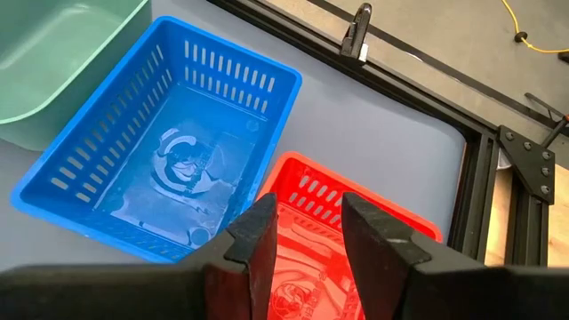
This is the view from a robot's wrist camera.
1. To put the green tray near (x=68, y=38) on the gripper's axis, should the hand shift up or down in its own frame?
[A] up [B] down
[A] up
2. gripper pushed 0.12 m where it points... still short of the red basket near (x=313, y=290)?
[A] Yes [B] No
[B] No
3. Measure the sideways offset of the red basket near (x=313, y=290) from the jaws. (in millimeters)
Right by 10 mm.
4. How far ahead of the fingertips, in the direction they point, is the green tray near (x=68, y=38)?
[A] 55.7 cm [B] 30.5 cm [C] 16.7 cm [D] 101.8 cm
[C] 16.7 cm
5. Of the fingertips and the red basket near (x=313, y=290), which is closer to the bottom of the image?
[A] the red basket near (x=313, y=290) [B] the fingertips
[A] the red basket near (x=313, y=290)
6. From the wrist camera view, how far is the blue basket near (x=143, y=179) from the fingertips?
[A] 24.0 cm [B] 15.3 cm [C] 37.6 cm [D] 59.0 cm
[B] 15.3 cm
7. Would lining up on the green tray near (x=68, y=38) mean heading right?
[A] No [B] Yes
[A] No
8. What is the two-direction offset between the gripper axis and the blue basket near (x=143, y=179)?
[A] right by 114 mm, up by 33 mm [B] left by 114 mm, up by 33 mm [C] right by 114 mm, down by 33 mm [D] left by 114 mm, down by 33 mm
[D] left by 114 mm, down by 33 mm
